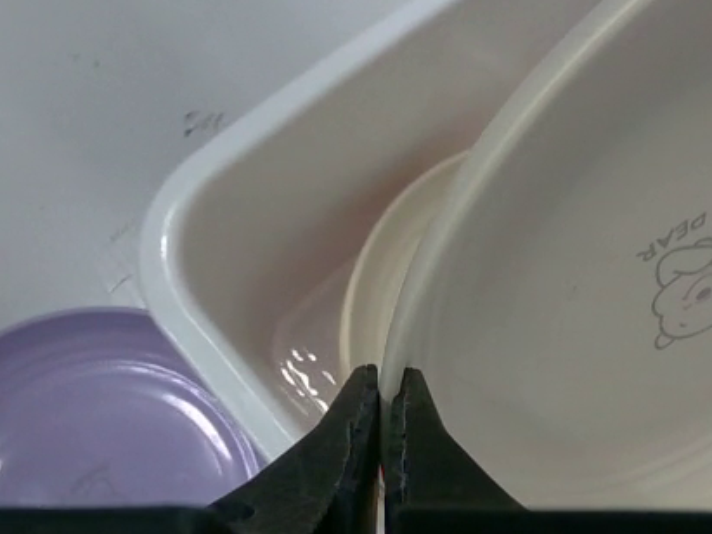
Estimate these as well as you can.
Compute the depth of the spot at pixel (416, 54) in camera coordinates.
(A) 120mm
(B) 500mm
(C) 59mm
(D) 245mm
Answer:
D
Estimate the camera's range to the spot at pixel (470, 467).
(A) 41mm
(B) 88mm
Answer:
B
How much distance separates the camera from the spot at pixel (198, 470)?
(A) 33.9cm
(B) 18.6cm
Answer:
A
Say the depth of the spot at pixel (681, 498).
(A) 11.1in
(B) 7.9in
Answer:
B
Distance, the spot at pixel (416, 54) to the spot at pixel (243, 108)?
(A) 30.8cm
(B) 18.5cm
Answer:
B
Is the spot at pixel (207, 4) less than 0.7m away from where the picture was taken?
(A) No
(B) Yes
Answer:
B
